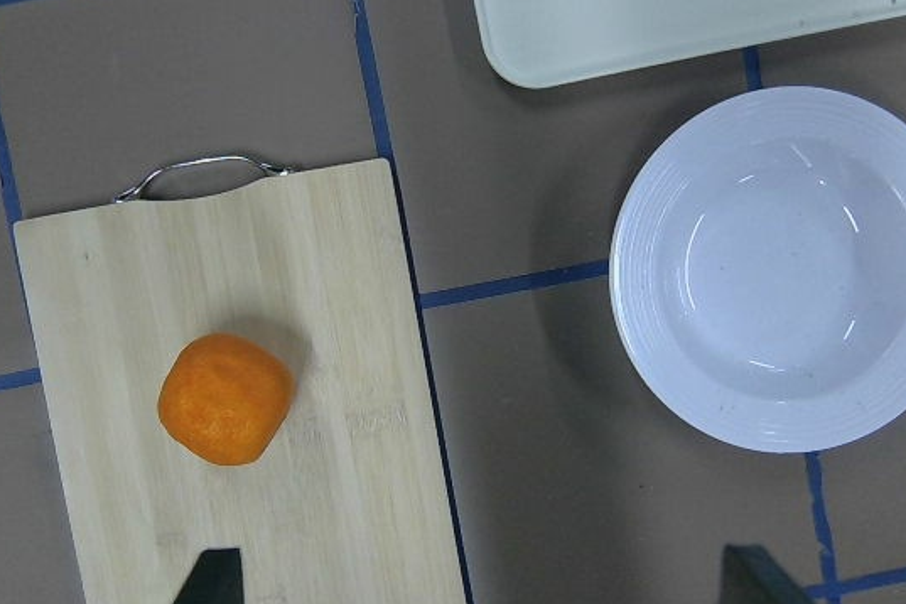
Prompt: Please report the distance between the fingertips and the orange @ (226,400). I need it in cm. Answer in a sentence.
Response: The distance from the fingertips to the orange @ (226,400) is 29.7 centimetres.

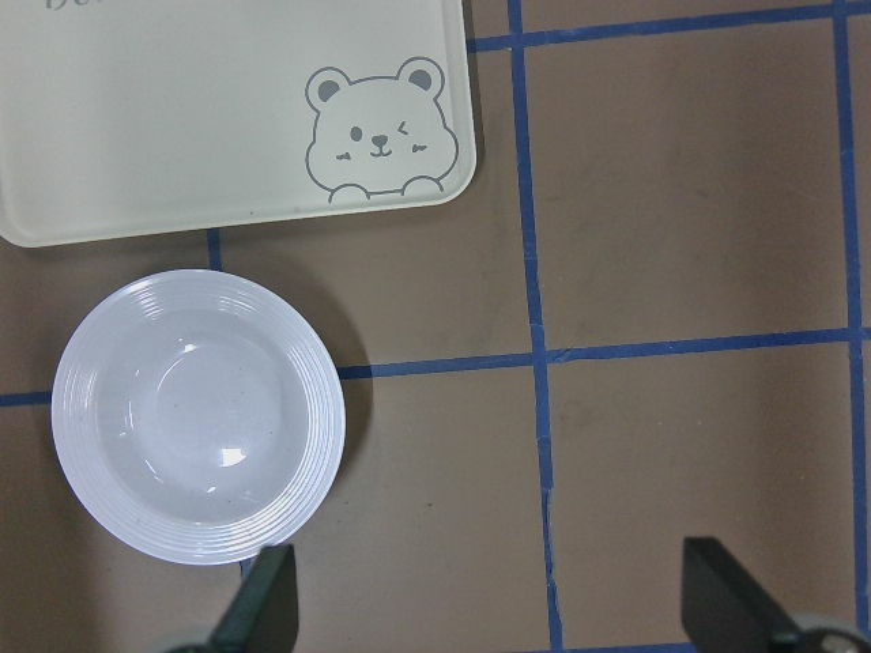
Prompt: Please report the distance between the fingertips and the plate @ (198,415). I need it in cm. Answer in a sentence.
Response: The distance from the fingertips to the plate is 39.4 centimetres.

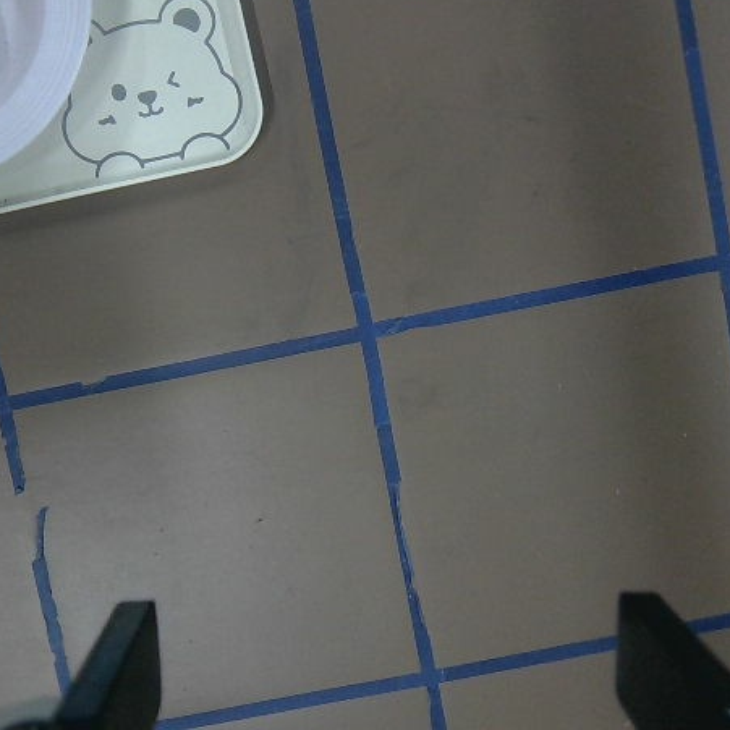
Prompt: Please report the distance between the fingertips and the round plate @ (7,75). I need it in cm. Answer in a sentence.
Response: The distance from the fingertips to the round plate @ (7,75) is 44.2 centimetres.

